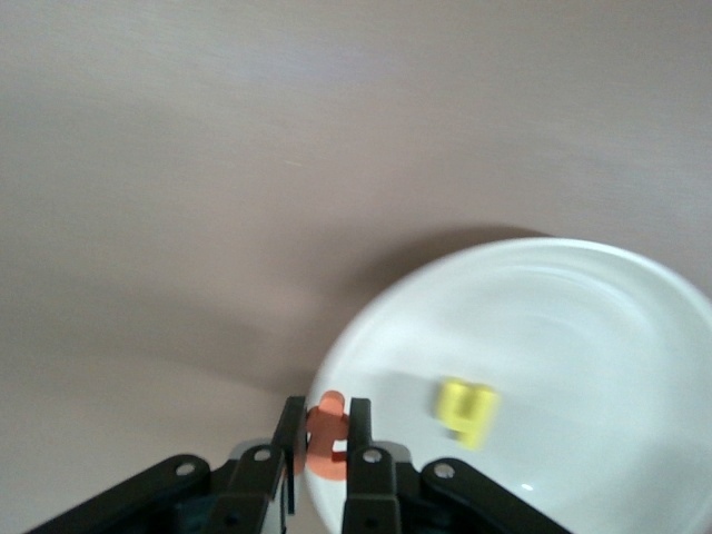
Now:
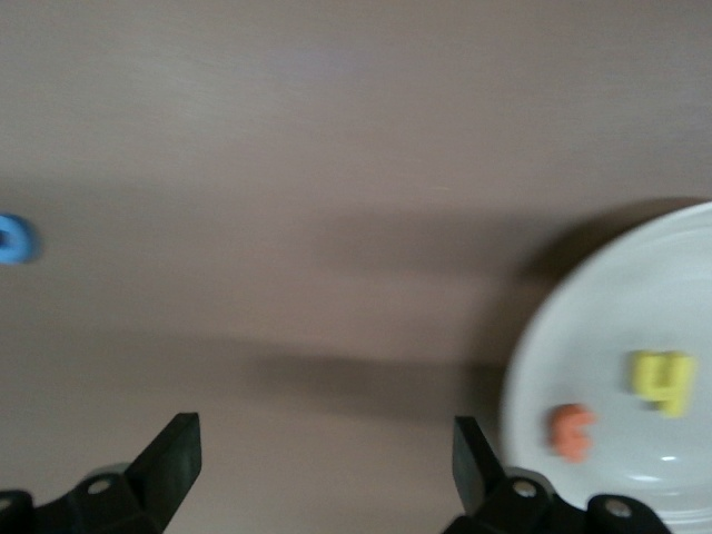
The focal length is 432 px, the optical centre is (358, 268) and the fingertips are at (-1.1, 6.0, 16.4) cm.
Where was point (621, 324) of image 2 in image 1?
[436, 346]
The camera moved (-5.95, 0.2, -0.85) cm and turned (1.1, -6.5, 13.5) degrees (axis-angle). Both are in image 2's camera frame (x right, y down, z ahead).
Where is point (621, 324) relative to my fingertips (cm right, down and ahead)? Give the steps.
Same point in image 1: (436, 346)
Lens distortion: small
With the camera's turn undone = (436, 346) rotated by (-1.1, 6.5, -13.5) degrees = (506, 330)
Parallax in x = 506 - 621 = -115 px
Pixels from centre = 506 - 358 = 148 px
Depth = (focal length × move right - pixels from centre × move ahead) / parallax = (432 × (-5.95) - 148 × (-0.85)) / (-115) = (-2570.4 - (-125.8)) / (-115) = -2444.6 / (-115) = 21.3 cm
Right of the camera = (x - centre x) × depth / focal length = (621 - 358) × 21.3 / 432 = 13.0 cm
Down from the camera = (y - centre y) × depth / focal length = (324 - 268) × 21.3 / 432 = 2.8 cm
Offset = (right, down, depth) - fingertips = (13.0, 2.8, 21.3) - (-1.1, 6.0, 16.4) = (14.1, -3.2, 4.9) cm
Between the fingers? no
